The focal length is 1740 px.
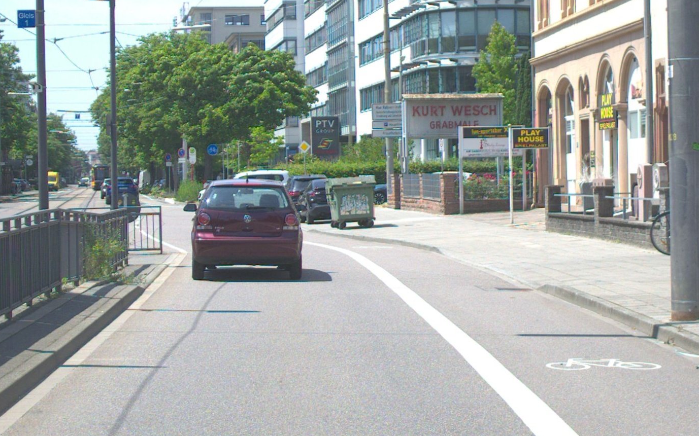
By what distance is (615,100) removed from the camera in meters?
48.4

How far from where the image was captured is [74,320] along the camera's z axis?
54.1ft

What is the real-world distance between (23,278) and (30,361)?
116 inches

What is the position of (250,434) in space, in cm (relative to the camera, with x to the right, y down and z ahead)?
(-59, 127, 1030)

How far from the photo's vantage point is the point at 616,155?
4849 cm

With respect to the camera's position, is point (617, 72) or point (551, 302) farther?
point (617, 72)

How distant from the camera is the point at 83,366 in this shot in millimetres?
13758

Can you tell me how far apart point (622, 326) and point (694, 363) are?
11.4 feet

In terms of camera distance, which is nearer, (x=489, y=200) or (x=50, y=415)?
(x=50, y=415)

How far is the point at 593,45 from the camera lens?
5007 centimetres

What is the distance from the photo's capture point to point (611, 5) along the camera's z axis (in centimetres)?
4774

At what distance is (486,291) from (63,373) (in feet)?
35.2

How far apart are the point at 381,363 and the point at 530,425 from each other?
11.9 ft

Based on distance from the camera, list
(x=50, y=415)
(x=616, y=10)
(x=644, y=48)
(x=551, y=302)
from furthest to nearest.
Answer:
(x=616, y=10) > (x=644, y=48) > (x=551, y=302) > (x=50, y=415)

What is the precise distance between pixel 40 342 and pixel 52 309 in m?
2.92

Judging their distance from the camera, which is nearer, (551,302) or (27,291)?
(27,291)

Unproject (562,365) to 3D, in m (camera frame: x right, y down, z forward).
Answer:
(1.71, 1.18, 14.04)

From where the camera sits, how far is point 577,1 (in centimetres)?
5294

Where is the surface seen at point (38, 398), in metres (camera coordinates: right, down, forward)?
(-2.12, 1.22, 11.85)

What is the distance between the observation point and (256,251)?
24111 millimetres

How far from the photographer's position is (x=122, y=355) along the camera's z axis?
1468cm

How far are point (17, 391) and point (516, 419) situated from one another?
3.26 meters

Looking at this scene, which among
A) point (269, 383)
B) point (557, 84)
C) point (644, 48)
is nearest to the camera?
point (269, 383)
